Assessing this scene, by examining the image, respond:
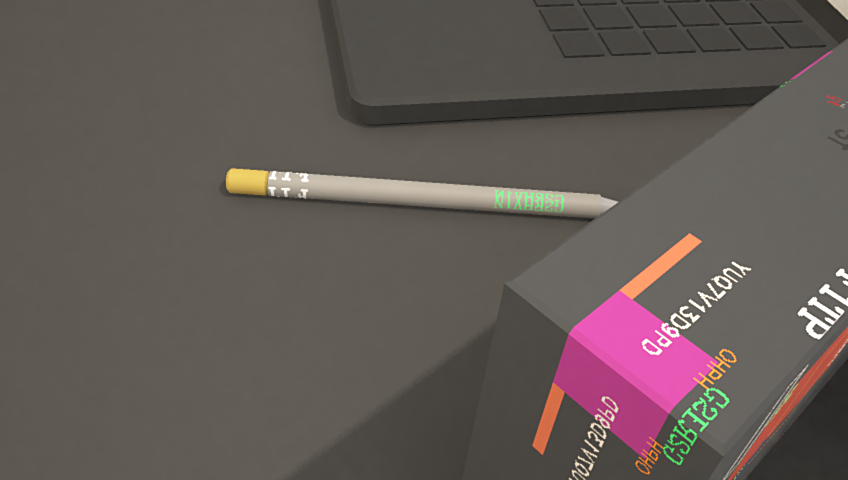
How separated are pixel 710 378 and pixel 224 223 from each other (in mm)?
174

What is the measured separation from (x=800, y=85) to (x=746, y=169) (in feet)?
0.104

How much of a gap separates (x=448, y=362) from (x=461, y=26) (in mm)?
153

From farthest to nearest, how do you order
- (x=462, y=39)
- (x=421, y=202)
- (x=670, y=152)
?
(x=462, y=39)
(x=670, y=152)
(x=421, y=202)

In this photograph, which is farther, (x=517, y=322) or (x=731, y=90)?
(x=731, y=90)

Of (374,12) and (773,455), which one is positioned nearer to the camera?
(773,455)

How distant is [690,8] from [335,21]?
14.9 cm

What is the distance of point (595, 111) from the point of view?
0.294m

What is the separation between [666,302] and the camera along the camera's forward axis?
0.357 ft

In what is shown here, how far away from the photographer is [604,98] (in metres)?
0.290

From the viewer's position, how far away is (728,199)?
125 millimetres

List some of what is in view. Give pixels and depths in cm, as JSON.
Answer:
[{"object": "pen", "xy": [416, 193], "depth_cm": 24.9}]

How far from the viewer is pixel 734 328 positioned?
106 millimetres

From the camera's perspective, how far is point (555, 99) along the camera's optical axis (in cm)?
28.6

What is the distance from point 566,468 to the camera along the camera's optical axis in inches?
4.76

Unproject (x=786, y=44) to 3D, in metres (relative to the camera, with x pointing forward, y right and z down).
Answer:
(0.319, 0.146, -0.079)

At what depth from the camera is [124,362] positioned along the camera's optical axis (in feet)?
0.673

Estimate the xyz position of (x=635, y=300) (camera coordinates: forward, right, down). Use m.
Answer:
(0.109, 0.029, 0.008)
